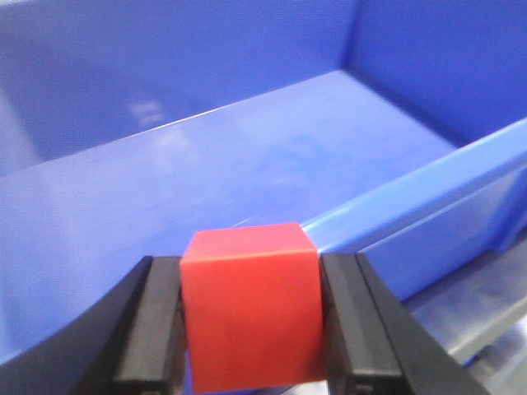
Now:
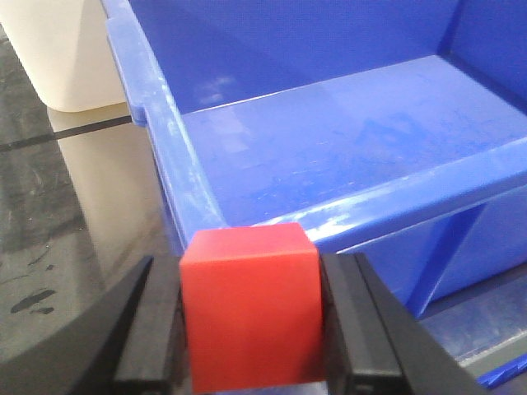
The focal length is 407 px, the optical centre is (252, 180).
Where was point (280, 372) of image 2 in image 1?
moved
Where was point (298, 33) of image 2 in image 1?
[190, 59]
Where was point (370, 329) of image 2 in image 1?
on the gripper
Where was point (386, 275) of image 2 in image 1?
hidden
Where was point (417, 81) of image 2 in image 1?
[321, 97]
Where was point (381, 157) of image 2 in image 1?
[284, 184]
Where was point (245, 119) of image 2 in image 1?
[143, 154]
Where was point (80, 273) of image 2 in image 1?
out of view
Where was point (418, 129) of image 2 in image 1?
[322, 150]
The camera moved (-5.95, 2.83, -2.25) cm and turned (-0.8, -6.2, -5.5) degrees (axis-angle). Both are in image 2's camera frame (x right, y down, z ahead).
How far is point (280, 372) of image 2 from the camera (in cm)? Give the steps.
Match in image 1: it moved, so can't triangulate
Depth by eye ≈ 10.0 cm
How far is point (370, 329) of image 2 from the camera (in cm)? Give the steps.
Match in image 1: it moves with the camera, so can't triangulate
Depth by eye ≈ 7.7 cm
